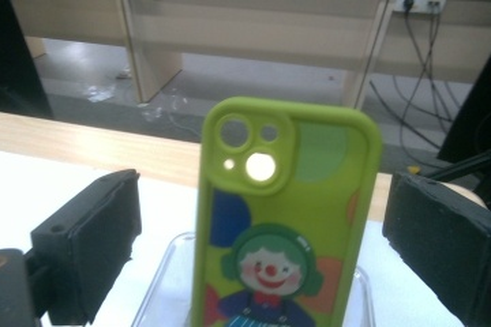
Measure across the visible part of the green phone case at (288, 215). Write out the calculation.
Physical span ≈ 7.5 cm
Endpoints: (198, 210), (364, 221)
Span in pixels = √((364 − 198)² + (221 − 210)²) = 166 px
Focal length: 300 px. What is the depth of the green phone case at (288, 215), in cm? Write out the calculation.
Depth = focal length × physical span ÷ span in pixels = 300 × 7.5 ÷ 166 = 13.6 cm
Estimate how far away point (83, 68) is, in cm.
212.9
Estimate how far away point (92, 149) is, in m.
0.368
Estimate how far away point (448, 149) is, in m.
1.132
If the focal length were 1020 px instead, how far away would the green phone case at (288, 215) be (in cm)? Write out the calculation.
Depth = focal length × physical span ÷ span in pixels = 1020 × 7.5 ÷ 166 = 46.1 cm
